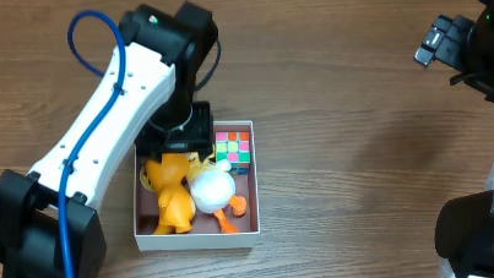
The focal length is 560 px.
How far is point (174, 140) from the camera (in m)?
0.727
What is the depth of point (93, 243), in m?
0.515
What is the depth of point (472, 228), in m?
0.531
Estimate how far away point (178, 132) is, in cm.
71.7
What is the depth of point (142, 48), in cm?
56.2
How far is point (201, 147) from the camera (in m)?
0.743
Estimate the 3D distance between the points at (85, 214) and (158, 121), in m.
0.244
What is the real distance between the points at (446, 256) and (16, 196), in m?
0.428
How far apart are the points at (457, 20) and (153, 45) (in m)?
0.411
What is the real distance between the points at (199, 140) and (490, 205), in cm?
35.5
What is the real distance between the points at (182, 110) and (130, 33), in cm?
14.1
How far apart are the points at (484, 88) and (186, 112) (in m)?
0.381
